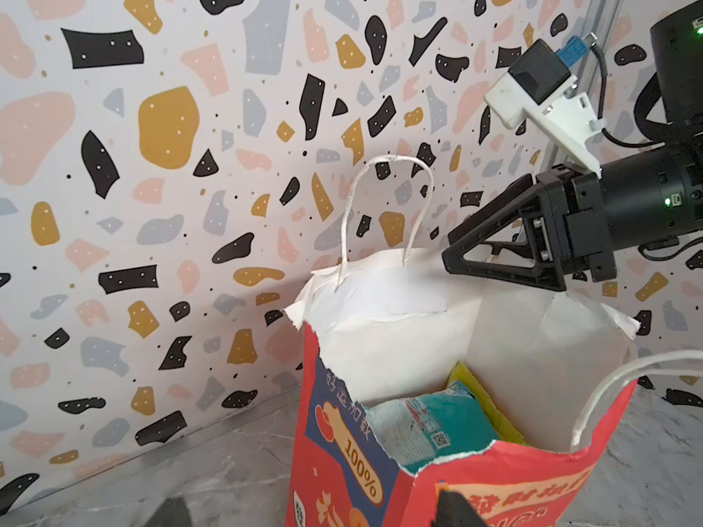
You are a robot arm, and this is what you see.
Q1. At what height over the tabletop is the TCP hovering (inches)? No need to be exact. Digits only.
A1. 13

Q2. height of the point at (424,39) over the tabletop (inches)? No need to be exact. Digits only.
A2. 15

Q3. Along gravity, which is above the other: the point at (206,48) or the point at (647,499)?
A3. point at (206,48)

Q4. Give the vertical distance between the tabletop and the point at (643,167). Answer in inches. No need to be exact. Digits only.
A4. 14

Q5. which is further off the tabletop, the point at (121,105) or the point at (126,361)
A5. point at (121,105)

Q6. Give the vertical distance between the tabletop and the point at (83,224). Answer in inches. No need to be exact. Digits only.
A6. 10

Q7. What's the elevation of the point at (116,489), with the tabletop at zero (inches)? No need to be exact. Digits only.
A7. 0

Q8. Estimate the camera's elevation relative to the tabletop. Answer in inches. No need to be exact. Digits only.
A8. 16

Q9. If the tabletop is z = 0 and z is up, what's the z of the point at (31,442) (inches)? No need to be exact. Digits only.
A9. 2

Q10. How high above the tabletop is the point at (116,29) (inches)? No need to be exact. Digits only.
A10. 15

